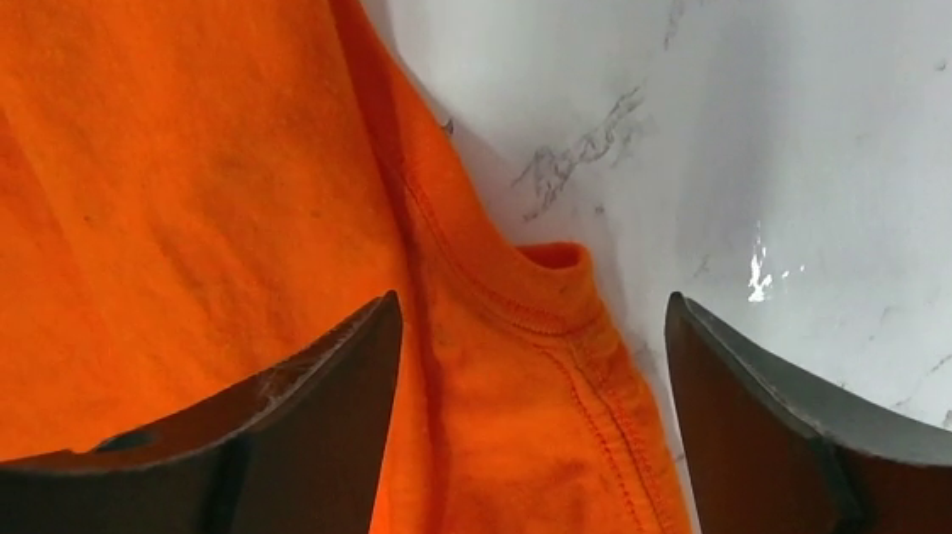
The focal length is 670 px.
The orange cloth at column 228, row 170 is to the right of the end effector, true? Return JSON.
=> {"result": false}
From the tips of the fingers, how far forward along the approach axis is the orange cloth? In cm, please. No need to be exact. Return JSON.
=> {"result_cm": 2}
